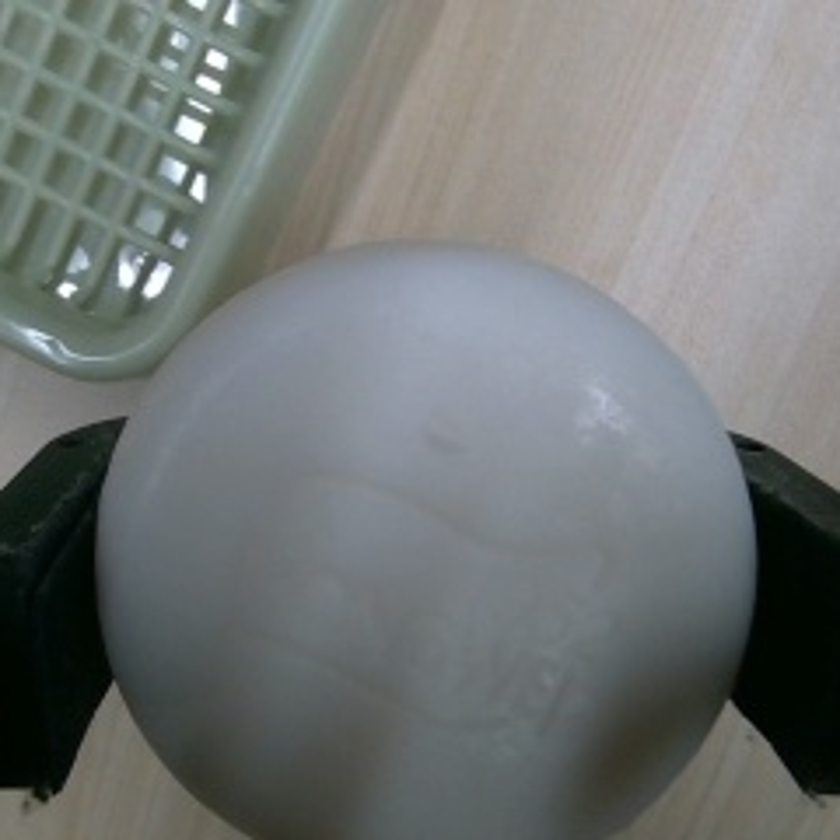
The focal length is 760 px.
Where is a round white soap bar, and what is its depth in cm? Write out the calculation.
Location: (428, 558)
Endpoints: (99, 542), (750, 542)
Size in the image = 750 - 99 = 651 px
Real size ≈ 6.3 cm
Depth = focal length * real size / size in the image = 760 * 6.3 / 651 = 7.4 cm
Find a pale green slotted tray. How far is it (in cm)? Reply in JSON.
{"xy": [36, 155], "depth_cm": 14.7}
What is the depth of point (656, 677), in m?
0.071
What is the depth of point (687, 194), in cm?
15.4
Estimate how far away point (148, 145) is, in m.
0.144
